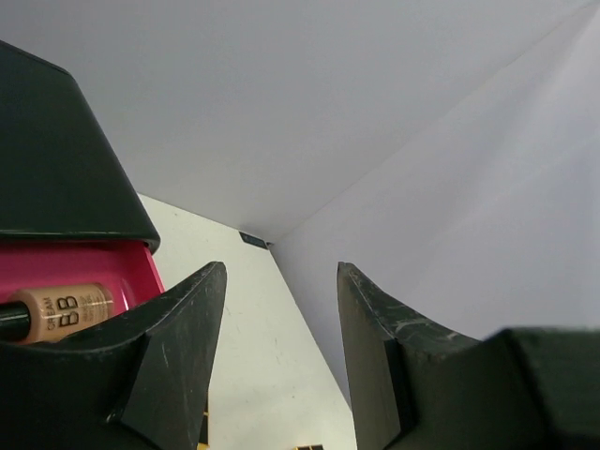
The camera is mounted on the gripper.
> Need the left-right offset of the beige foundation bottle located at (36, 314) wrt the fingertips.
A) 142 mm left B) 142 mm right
A
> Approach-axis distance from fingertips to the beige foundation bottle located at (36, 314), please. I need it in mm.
11 mm
